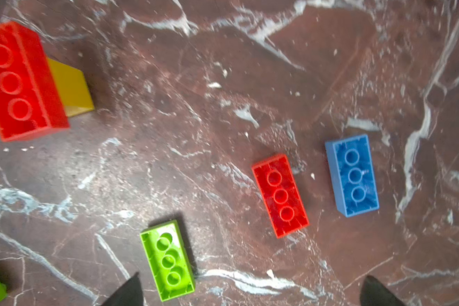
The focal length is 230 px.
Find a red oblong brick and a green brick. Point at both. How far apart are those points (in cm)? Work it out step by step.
Red oblong brick: at (272, 172), depth ≈ 21.2 cm
Green brick: at (162, 239), depth ≈ 21.8 cm
Difference in the image plane ≈ 11.8 cm
Depth difference = 21.8 - 21.2 = 0.6 cm
Total distance = sqrt(difference in the image plane^2 + depth difference^2) = sqrt(11.8^2 + 0.6^2) = 11.8 cm
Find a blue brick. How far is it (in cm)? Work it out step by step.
Pixel: (349, 155)
Opposite edges: (346, 138), (360, 213)
Size in the image = sqrt((360 - 346)^2 + (213 - 138)^2) = 76 px
Physical size ≈ 6.6 cm
Distance = focal length * physical size / size in the image = 230 * 6.6 / 76 = 20.0 cm
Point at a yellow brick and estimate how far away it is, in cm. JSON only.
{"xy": [69, 78], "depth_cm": 18.7}
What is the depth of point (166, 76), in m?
0.213
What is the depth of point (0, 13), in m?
0.198
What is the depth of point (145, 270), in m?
0.227
